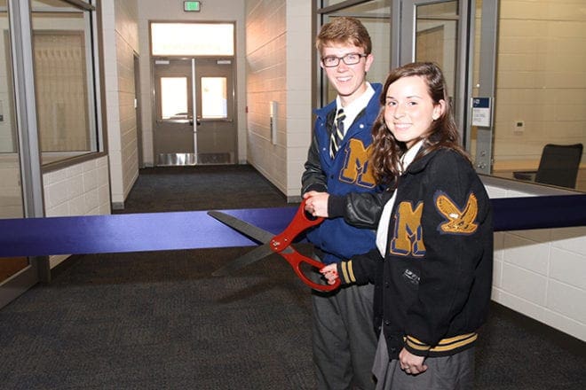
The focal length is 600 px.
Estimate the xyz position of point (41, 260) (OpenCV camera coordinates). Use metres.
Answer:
(-1.83, 0.47, 4.35)

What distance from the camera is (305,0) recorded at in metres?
7.29

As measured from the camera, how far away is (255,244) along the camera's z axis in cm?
205

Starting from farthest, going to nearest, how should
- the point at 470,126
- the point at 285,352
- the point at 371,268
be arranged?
the point at 470,126 > the point at 285,352 > the point at 371,268

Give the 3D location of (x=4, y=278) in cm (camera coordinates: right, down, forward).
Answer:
(-189, 55, 392)

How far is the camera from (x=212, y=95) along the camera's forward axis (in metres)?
12.1

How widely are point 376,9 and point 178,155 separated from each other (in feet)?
24.2

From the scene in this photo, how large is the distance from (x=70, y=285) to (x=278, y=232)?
2.79 meters

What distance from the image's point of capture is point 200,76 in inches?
471

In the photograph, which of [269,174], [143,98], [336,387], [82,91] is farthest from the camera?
[143,98]

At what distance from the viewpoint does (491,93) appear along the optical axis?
3.63 metres

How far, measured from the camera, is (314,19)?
5.80 metres

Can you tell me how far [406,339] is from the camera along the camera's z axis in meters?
1.43

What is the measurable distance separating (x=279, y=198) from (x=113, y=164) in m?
2.19

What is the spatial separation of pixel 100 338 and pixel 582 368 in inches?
101

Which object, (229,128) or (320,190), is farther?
(229,128)

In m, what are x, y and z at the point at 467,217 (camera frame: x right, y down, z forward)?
(0.39, 0.05, 1.33)

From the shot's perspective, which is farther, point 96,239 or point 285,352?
point 285,352

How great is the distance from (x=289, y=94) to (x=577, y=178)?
190 inches

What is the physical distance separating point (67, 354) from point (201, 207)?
4.25 m

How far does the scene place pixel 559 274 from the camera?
10.7 feet

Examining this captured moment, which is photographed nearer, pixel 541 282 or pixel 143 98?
pixel 541 282

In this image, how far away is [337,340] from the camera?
1937 mm
